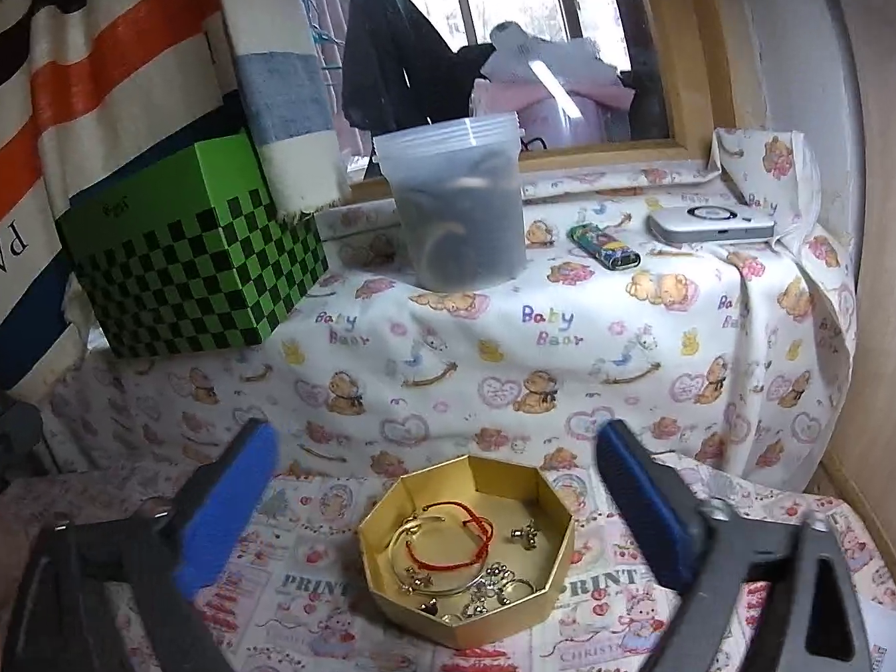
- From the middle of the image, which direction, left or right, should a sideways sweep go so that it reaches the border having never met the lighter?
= left
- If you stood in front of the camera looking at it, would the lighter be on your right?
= no
